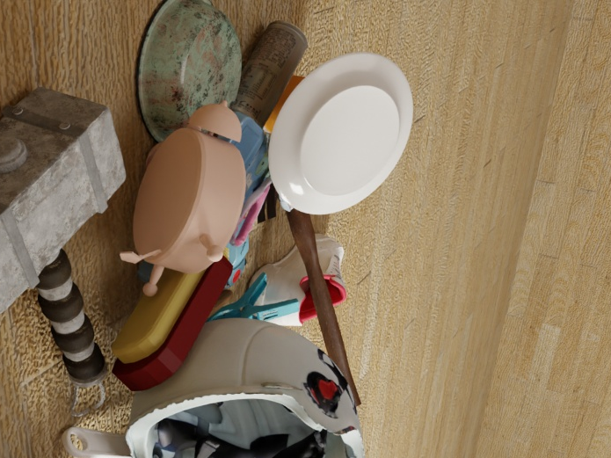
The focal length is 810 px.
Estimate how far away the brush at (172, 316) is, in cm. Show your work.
Edge pixels: (226, 255), (130, 390)
Physical span across the view ≈ 16.5 cm
Apparent span = √((226 - 130)² + (390 - 255)²) = 166 px
Depth = focal length × physical span / apparent span = 810 × 16.5 / 166 = 80.5 cm
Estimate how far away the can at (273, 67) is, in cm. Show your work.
Edge pixels: (291, 24), (243, 114)
Physical span across the view ≈ 11.6 cm
Apparent span = √((291 - 243)² + (114 - 24)²) = 102 px
Depth = focal length × physical span / apparent span = 810 × 11.6 / 102 = 92.1 cm
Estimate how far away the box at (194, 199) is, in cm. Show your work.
Edge pixels: (224, 103), (150, 295)
Physical span across the view ≈ 22.8 cm
Apparent span = √((224 - 150)² + (295 - 103)²) = 206 px
Depth = focal length × physical span / apparent span = 810 × 22.8 / 206 = 89.7 cm
